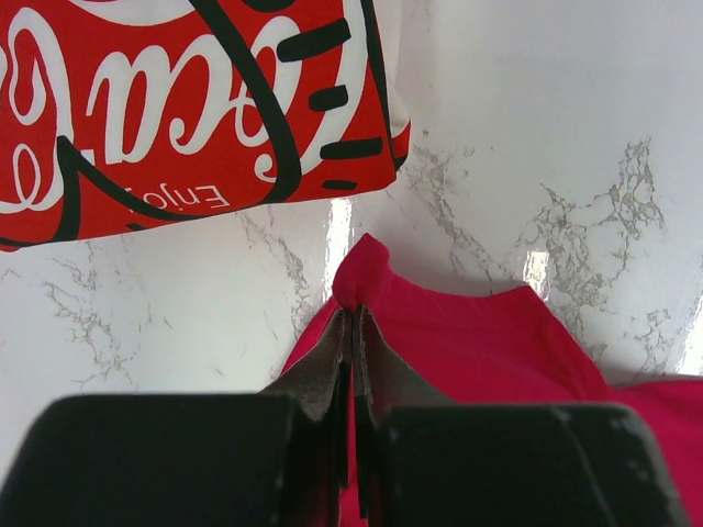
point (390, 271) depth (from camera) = 25.1cm
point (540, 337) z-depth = 24.6cm
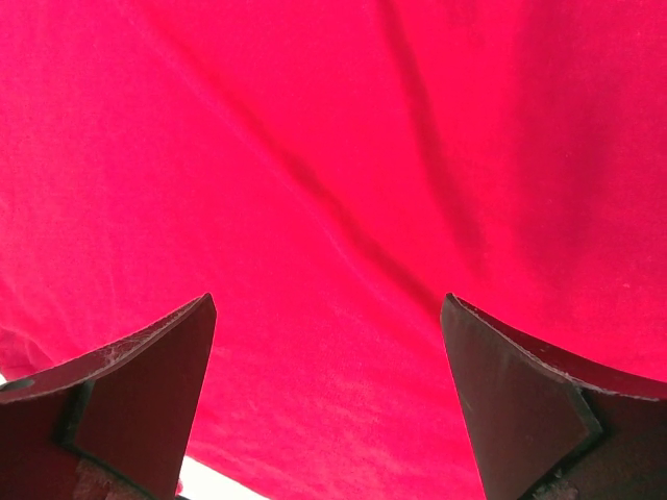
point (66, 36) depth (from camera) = 27.8cm
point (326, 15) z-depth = 19.9cm
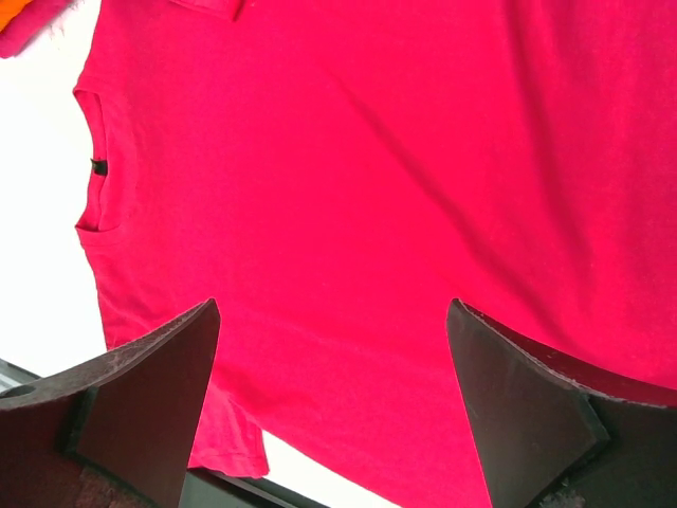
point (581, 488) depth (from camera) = 7.0cm
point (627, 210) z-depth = 21.7cm
